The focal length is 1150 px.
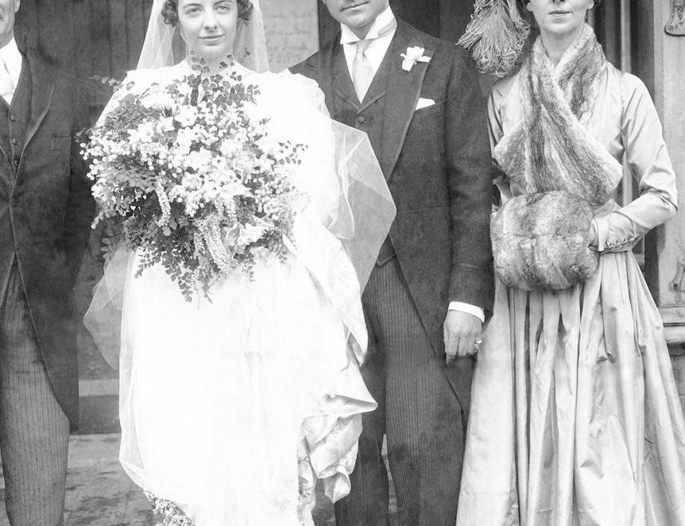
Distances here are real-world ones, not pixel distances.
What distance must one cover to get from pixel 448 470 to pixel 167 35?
154 cm

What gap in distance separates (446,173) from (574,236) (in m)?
0.43

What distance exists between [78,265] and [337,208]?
0.85 m

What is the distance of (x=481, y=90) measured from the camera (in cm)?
345

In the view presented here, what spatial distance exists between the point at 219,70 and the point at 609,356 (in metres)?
1.40

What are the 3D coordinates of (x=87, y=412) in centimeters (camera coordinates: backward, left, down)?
(-548, 123, 72)

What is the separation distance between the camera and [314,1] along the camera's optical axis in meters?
5.78

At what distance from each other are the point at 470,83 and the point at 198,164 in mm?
898

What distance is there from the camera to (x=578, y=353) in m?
3.31

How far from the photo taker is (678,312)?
370cm

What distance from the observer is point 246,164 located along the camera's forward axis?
3.02 meters

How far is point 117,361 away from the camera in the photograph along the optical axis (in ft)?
12.1

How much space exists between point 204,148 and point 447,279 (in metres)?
0.84

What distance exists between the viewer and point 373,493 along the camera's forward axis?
3385 millimetres

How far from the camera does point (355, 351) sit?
3.33m

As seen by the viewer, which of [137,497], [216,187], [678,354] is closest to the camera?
[216,187]

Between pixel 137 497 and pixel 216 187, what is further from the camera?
pixel 137 497

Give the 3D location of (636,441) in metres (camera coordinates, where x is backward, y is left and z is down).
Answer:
(-3.33, -0.86, 0.52)

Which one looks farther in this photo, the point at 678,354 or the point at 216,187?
the point at 678,354

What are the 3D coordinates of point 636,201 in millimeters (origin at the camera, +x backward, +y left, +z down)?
(-3383, -864, -180)

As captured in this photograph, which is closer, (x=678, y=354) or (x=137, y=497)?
(x=678, y=354)

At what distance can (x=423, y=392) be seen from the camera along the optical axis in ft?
11.0

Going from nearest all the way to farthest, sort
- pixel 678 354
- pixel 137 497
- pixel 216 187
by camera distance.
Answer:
pixel 216 187 < pixel 678 354 < pixel 137 497
